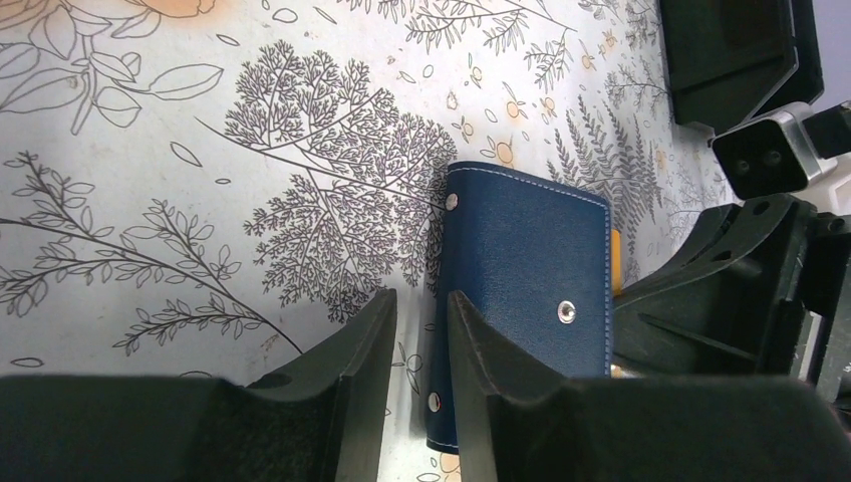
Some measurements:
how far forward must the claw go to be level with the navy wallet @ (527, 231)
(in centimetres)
~2.9 centimetres
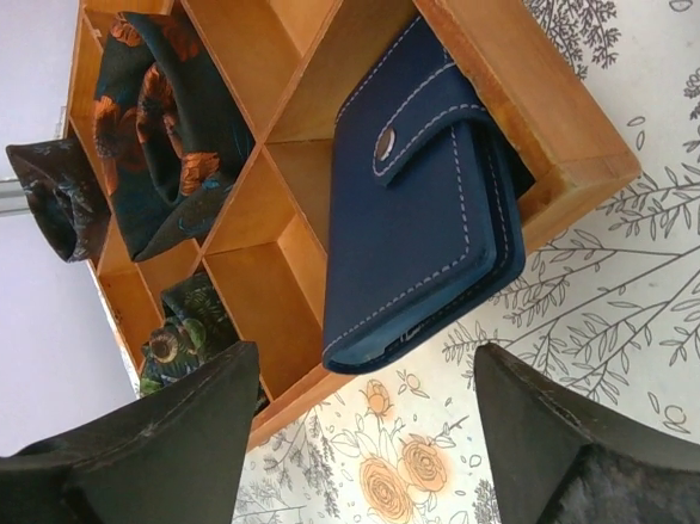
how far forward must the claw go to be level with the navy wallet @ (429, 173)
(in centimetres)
~2.9 centimetres
